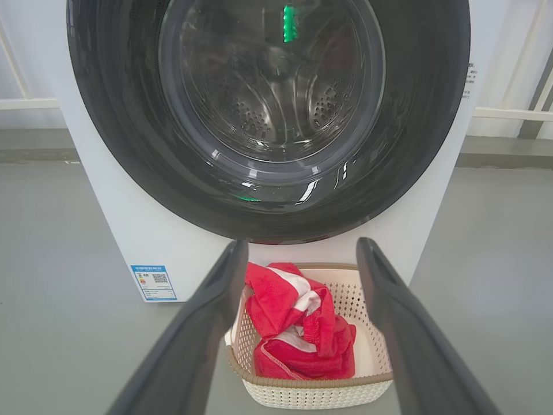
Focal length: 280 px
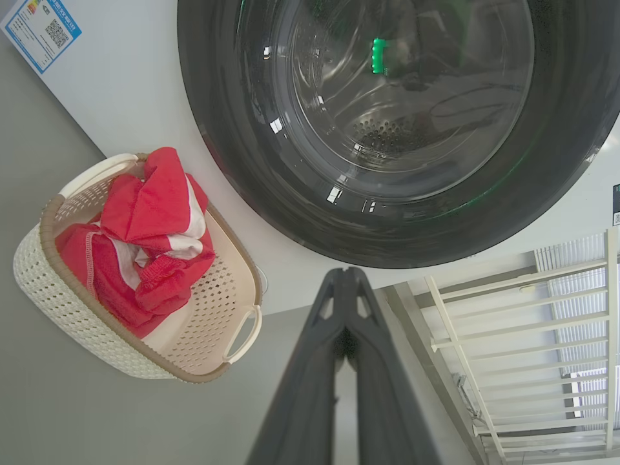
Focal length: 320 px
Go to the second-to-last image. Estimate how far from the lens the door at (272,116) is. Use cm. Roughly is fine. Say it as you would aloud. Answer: Forty-six centimetres.
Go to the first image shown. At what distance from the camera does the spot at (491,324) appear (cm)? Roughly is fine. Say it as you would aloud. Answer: Sixty centimetres.
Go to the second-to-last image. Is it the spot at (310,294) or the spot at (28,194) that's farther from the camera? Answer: The spot at (28,194).
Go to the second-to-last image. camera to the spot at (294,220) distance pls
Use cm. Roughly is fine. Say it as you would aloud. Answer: Forty-seven centimetres.
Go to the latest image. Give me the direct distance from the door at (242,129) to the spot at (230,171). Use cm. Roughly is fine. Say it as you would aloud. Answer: Six centimetres.
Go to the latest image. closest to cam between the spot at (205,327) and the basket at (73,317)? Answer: The basket at (73,317).
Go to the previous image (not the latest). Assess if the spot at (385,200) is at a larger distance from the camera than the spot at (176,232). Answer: Nope.
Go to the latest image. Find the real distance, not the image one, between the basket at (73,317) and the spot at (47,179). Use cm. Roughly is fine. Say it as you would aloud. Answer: Twenty-three centimetres.
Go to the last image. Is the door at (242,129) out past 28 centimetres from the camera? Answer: Yep.
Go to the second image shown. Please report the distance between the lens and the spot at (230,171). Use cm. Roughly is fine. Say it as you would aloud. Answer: Forty-five centimetres.
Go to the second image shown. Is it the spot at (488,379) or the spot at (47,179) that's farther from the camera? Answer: The spot at (488,379).
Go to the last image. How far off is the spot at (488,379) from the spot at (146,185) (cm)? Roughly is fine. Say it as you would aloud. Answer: Two hundred thirty-four centimetres.
